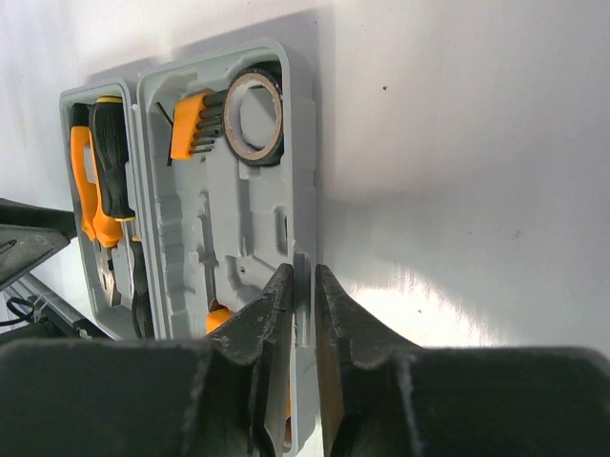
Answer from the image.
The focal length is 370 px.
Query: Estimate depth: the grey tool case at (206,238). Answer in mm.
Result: 218
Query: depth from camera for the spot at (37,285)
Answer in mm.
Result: 521
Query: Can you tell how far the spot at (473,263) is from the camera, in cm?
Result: 13.6
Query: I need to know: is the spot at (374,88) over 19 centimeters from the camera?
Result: no
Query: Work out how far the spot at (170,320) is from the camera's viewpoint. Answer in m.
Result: 0.243
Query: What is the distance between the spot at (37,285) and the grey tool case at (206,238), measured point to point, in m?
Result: 0.450
